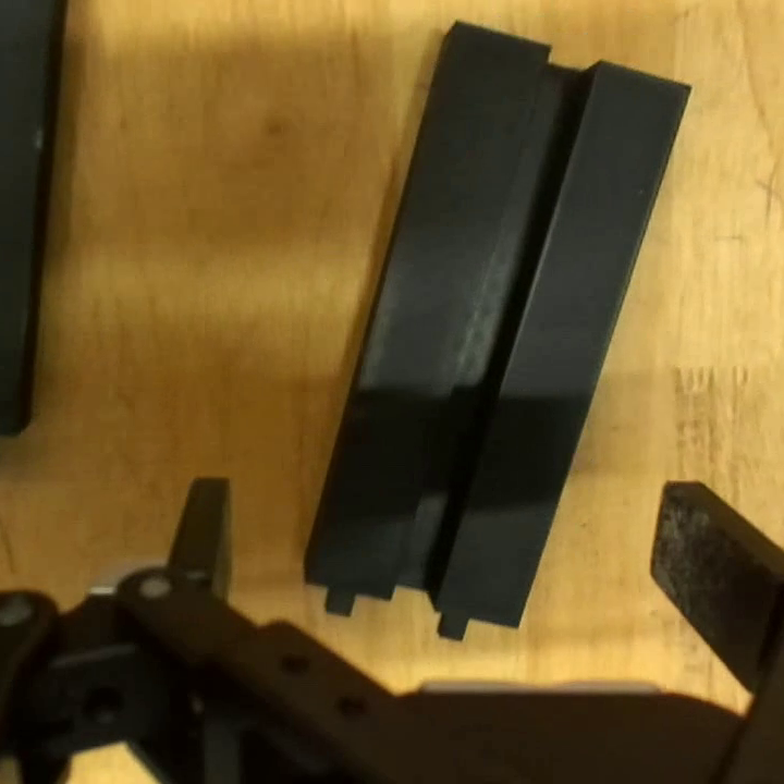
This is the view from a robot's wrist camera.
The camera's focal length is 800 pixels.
Q1. I'm wondering how far the grooved black bar at [633, 110] is from the grooved matte-black bar at [546, 137]. (Unit: centimeters)
A1. 2.2 centimetres

Q2. Along whichever side is longest, how long is the grooved matte-black bar at [546, 137]?
Options: 14.9 centimetres | 6.8 centimetres
A2. 14.9 centimetres

Q3. What would you say the width of the grooved matte-black bar at [546, 137] is?
Options: 3.6 centimetres | 6.4 centimetres
A3. 6.4 centimetres

Q4. how big is the grooved black bar at [633, 110] lengthwise
Options: 31.2 centimetres | 15.3 centimetres
A4. 15.3 centimetres

